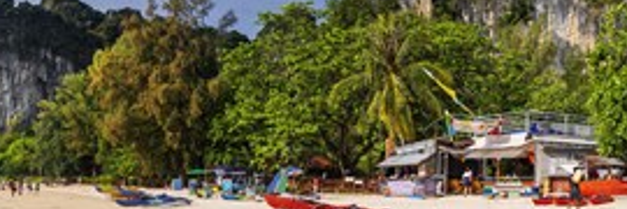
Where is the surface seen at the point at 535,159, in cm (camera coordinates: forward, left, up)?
(2887, -833, -205)

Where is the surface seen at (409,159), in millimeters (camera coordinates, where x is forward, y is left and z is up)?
(34351, -4292, -2430)

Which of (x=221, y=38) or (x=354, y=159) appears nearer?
(x=354, y=159)

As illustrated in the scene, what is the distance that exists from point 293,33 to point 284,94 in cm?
589

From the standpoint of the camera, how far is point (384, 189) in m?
33.5

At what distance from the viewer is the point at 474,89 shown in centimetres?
4216

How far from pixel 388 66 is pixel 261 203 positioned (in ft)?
34.7

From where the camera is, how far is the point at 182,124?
151 feet

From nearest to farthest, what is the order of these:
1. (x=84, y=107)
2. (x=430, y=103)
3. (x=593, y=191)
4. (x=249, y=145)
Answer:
(x=593, y=191), (x=430, y=103), (x=249, y=145), (x=84, y=107)

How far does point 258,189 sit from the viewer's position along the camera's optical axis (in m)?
35.6

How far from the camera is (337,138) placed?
42597 millimetres

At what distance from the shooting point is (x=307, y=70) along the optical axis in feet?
137

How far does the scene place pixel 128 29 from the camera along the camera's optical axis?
50684 mm

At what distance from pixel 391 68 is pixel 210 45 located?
1669cm

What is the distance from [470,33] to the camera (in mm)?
44093

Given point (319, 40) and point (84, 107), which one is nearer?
point (319, 40)

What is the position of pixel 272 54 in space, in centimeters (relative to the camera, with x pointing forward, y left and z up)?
(4634, 244, 300)

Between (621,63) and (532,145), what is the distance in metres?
4.47

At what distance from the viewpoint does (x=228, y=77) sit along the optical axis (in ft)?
155

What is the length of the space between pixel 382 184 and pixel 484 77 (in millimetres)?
11996

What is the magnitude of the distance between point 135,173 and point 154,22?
42.5 ft

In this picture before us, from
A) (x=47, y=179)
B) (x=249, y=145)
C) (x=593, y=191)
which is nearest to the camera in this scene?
(x=593, y=191)
